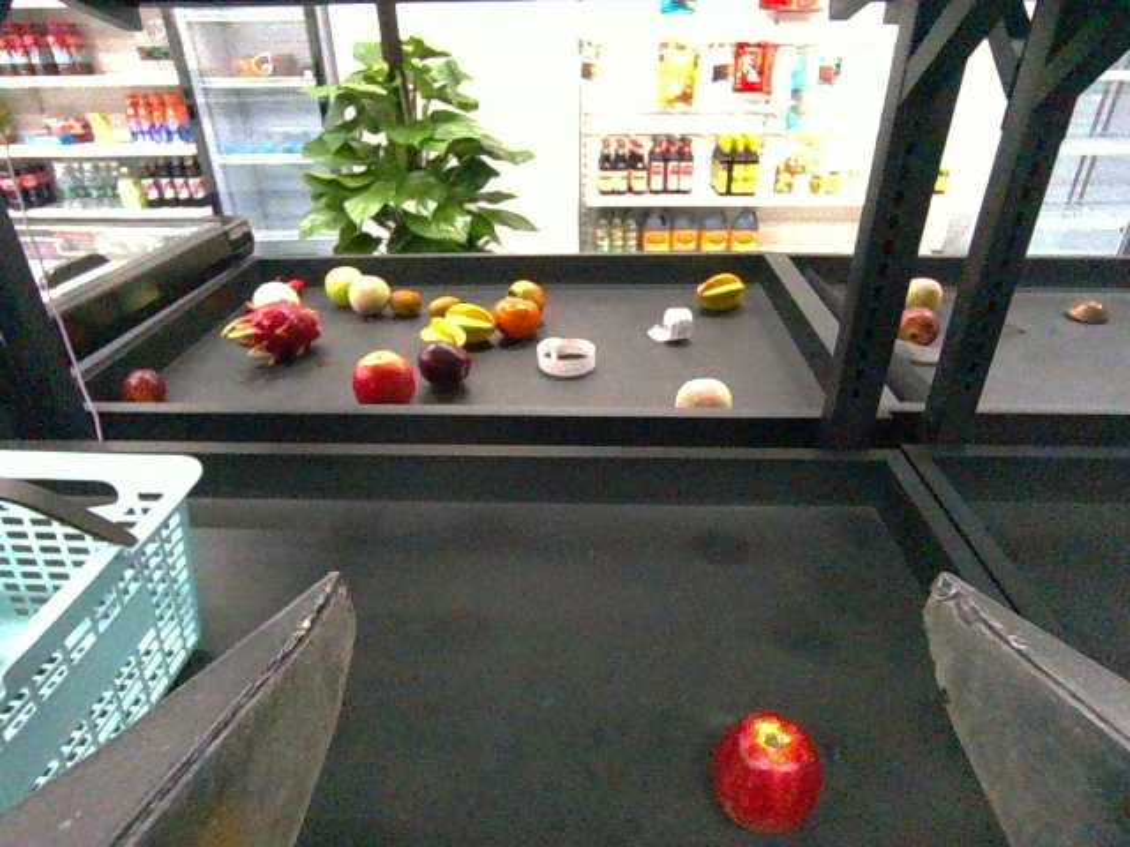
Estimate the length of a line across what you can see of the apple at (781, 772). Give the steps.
Actual size ≈ 7.7 cm
Endpoints: (712, 772), (821, 772)
Size in the image = 821 − 712 = 109 px
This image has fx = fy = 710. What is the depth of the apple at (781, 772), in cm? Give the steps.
Depth = focal length × actual size / size in the image = 710 × 7.7 / 109 = 50.2 cm
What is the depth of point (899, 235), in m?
0.734
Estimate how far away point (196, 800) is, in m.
0.065
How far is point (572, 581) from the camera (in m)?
0.745
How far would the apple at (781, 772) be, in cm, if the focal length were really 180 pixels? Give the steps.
Depth = focal length × actual size / size in the image = 180 × 7.7 / 109 = 12.7 cm
